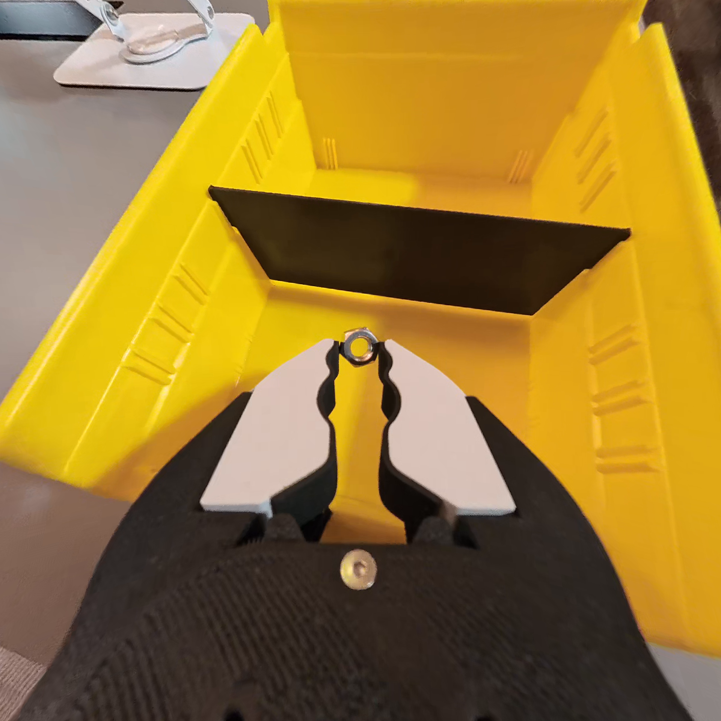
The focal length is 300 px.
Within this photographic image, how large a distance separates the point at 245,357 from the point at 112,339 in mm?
88

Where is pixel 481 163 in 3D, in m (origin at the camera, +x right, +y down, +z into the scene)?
(0.097, -0.158, 0.243)

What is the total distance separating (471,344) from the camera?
199 mm

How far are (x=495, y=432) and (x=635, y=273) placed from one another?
0.100 metres

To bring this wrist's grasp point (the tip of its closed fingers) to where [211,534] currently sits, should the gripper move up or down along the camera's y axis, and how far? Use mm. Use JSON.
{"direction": "down", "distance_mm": 41}

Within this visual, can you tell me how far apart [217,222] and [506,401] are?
0.641ft

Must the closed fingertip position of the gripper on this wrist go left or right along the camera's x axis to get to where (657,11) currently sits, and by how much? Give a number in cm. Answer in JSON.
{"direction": "right", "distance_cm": 158.7}

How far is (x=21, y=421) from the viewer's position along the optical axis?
0.097 meters

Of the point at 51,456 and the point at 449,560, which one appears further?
the point at 51,456

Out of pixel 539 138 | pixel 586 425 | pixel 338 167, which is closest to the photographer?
pixel 586 425

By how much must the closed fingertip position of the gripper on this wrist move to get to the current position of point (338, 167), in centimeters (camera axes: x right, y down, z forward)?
(-2.0, -16.5, 12.4)

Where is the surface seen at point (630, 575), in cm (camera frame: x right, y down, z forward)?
(8.9, 7.1, 10.0)

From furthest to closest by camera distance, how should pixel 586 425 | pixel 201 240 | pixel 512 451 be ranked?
pixel 201 240 > pixel 586 425 > pixel 512 451

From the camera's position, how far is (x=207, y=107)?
0.149m

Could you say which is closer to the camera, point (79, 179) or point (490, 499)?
point (490, 499)

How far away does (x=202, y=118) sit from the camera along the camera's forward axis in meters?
0.148

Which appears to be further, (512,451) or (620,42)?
(620,42)

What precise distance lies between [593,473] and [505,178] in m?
0.234

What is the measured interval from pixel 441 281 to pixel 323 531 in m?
0.158

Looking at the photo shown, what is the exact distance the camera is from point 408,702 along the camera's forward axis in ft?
0.125

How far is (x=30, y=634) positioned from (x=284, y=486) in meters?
0.214

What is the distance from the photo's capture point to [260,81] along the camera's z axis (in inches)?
7.29

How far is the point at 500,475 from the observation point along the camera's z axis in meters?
0.071

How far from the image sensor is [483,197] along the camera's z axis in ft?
0.807

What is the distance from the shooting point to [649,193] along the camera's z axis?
0.124 metres

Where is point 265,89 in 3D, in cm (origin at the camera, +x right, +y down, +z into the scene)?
(-6.0, -17.1, 19.1)

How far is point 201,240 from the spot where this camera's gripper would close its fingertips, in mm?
99
